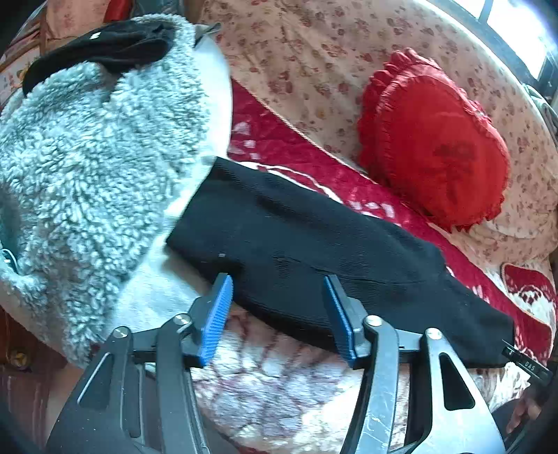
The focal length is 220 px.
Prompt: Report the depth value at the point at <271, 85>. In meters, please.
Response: 0.412 meters

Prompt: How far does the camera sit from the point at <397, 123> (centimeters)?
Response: 30.5 centimeters

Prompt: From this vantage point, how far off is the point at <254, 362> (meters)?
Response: 0.151 meters

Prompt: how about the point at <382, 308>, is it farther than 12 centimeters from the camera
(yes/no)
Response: Yes

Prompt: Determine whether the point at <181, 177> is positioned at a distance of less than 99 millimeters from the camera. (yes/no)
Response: No

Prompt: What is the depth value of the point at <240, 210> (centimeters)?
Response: 19.2 centimeters

